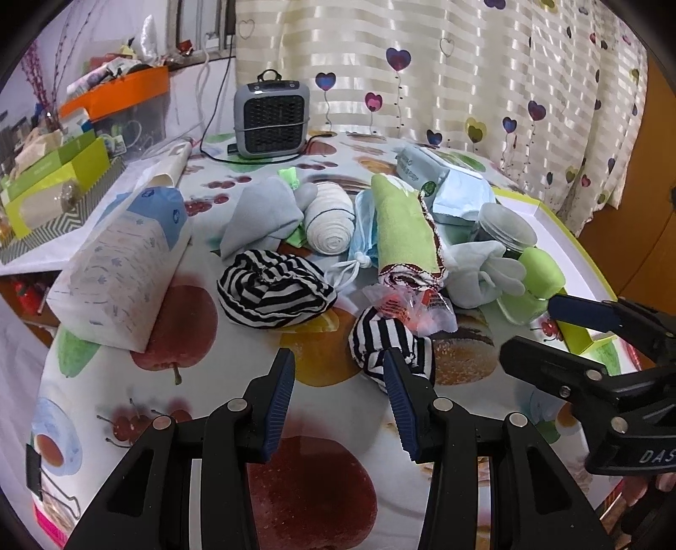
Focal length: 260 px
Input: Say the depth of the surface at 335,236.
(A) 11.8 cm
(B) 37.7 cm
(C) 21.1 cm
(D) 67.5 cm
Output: C
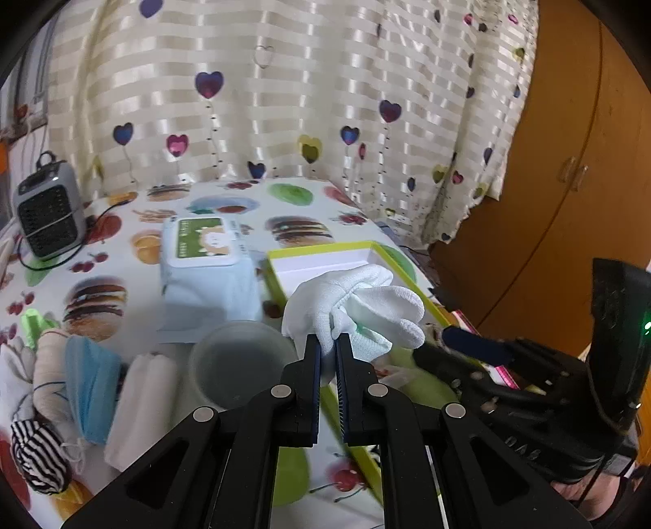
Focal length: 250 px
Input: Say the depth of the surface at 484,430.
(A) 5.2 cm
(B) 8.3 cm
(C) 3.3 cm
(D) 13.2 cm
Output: A
